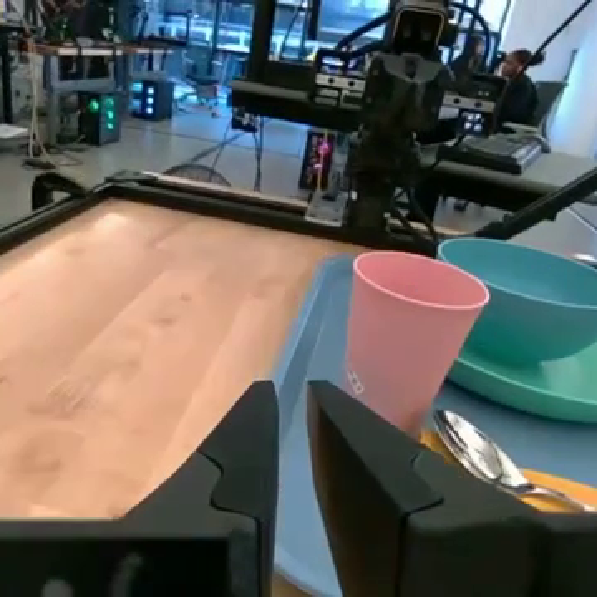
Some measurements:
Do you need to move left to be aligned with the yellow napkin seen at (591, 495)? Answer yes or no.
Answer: No
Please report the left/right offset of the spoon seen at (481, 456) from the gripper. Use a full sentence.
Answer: Seen from the wrist camera, the spoon seen at (481, 456) is offset from the fingertips by 5.4 inches to the right.
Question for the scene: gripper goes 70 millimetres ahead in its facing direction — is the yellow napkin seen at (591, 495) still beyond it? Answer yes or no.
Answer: Yes
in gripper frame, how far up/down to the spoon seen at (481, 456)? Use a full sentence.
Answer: The TCP, moving up or down in the gripper frame to center on the spoon seen at (481, 456), needs to go 5.6 inches down.
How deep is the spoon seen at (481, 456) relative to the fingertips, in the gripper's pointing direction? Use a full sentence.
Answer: The forward distance from the fingertips along the tool axis to the spoon seen at (481, 456) is 6.9 inches.
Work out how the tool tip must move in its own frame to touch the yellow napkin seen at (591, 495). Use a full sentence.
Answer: The hand-frame displacement from the fingertips to the yellow napkin seen at (591, 495) is 8.2 inches to the right, 6.6 inches down and 6.8 inches forward.
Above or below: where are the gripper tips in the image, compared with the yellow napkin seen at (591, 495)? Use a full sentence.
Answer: In the image, the gripper tips are above the yellow napkin seen at (591, 495).
